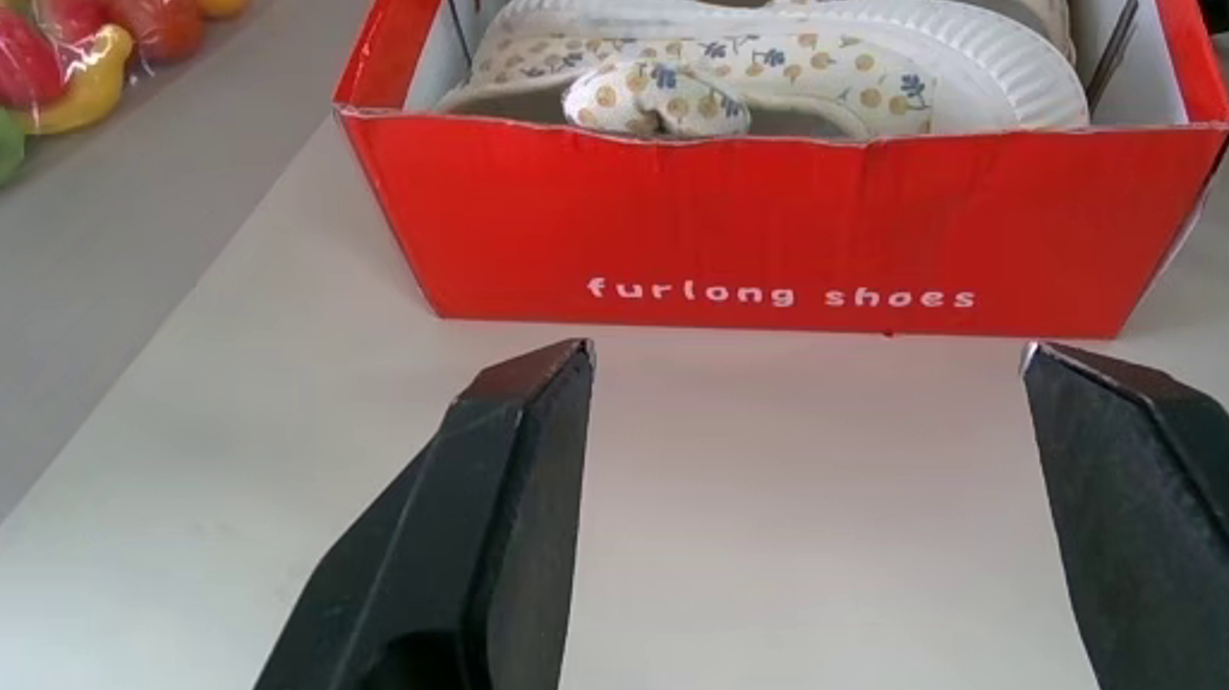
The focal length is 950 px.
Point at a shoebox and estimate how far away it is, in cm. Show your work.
Location: (1033, 231)
Edge pixels: (355, 44), (1211, 44)
Span in pixels = 1211 - 355 = 856 px
Physical span: about 19.9 cm
Depth = focal length * physical span / span in pixels = 950 * 19.9 / 856 = 22.1 cm
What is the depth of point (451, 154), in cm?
21.0
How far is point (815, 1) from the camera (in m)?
0.247
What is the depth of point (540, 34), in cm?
25.4
